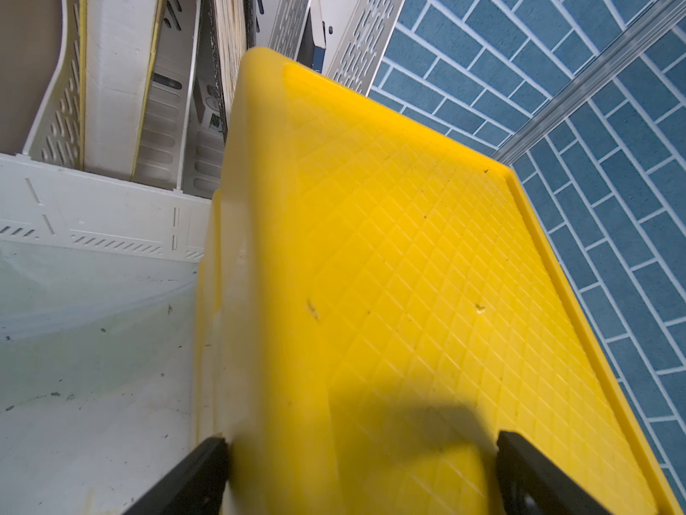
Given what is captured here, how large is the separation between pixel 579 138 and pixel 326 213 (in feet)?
2.238

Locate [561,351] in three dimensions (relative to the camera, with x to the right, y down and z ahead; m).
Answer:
(0.107, 0.043, 0.132)

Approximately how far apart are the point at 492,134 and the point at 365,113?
23.72 inches

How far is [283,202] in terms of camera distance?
0.286 feet

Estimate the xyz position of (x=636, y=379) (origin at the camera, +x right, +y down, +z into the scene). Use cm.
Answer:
(50.2, 19.3, 44.8)

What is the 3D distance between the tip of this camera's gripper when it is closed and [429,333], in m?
0.041

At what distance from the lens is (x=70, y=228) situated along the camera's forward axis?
0.239 meters

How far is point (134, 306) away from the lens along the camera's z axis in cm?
25.7

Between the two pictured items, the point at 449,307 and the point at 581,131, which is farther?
the point at 581,131

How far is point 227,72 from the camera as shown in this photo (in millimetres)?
271

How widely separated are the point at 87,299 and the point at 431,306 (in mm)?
278

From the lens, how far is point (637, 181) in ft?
1.544

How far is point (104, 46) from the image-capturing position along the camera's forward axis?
20.3 centimetres

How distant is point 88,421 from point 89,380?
2.7 cm

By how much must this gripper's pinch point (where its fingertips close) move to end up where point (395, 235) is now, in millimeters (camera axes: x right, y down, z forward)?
(15, -64, 23)

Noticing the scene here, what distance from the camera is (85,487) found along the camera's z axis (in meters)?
0.194

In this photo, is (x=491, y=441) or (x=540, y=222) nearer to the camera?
(x=491, y=441)

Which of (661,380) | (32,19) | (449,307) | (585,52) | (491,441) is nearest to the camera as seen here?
(491,441)

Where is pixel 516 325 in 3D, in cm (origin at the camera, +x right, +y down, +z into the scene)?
(8.0, 2.9, 12.5)

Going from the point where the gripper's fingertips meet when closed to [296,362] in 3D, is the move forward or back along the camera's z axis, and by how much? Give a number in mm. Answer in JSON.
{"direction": "back", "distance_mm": 25}

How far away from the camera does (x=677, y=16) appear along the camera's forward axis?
441 millimetres

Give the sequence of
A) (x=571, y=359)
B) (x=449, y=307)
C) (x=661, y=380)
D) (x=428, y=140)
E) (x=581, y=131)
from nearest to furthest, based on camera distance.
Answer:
(x=449, y=307), (x=571, y=359), (x=428, y=140), (x=661, y=380), (x=581, y=131)

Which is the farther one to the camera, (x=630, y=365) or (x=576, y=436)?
(x=630, y=365)

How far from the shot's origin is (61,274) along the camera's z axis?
0.802 ft

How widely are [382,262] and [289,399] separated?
0.185ft

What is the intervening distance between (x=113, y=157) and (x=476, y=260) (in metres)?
0.304

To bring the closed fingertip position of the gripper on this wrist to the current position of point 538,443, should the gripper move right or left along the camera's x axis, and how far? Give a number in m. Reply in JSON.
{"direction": "right", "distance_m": 0.066}
